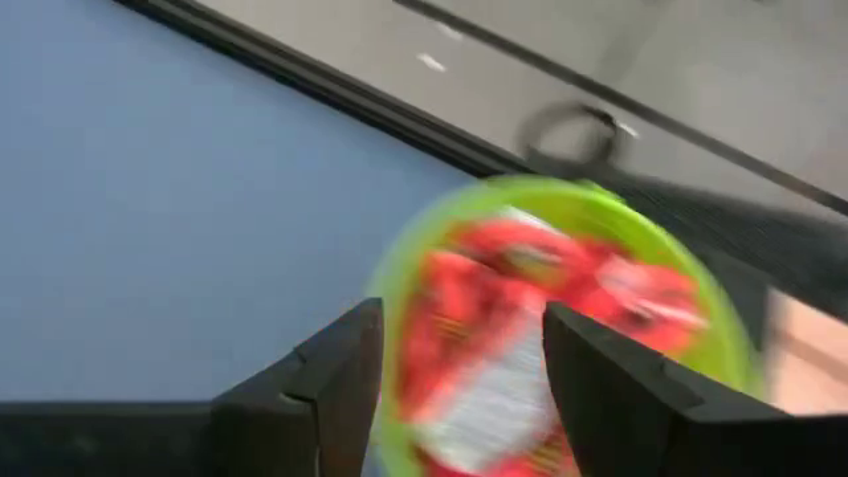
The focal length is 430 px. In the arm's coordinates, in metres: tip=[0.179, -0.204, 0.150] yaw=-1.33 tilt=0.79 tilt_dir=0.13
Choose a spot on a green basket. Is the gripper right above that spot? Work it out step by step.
Green basket: pixel (399, 284)
Spot straight below the gripper: (441, 347)
Error right in the picture ≈ -0.016 m
Error up in the picture ≈ 0.023 m
Picture right, in the arm's axes = (cos(yaw), sin(yaw)) = (cos(-1.33), sin(-1.33)) = (0.238, -0.971)
Picture up, in the arm's axes = (-sin(yaw), cos(yaw)) = (0.971, 0.238)
Move = error right × picture right + error up × picture up = -0.016 × (0.238, -0.971) + 0.023 × (0.971, 0.238) = (0.019, 0.021) m
New position = tip + move = (0.179, -0.204) + (0.019, 0.021) = (0.198, -0.183) m
Distance to move = √(0.019² + 0.021²) = 0.028 m
Lined up (within 0.02 m)? 0.028 ≥ 0.02, so no
